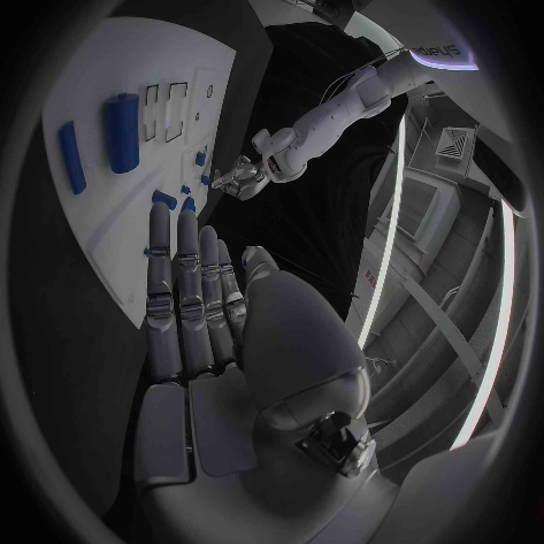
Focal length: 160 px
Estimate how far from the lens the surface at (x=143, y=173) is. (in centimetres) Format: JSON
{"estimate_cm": 15.1}
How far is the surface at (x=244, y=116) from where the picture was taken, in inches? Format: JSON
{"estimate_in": 21.2}
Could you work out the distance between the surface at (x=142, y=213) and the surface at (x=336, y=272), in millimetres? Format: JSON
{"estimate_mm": 1108}
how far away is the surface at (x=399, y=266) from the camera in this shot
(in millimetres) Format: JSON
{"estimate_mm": 1972}
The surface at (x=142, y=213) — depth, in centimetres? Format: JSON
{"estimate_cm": 16.9}
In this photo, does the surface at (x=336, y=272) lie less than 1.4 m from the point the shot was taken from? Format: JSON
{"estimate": true}
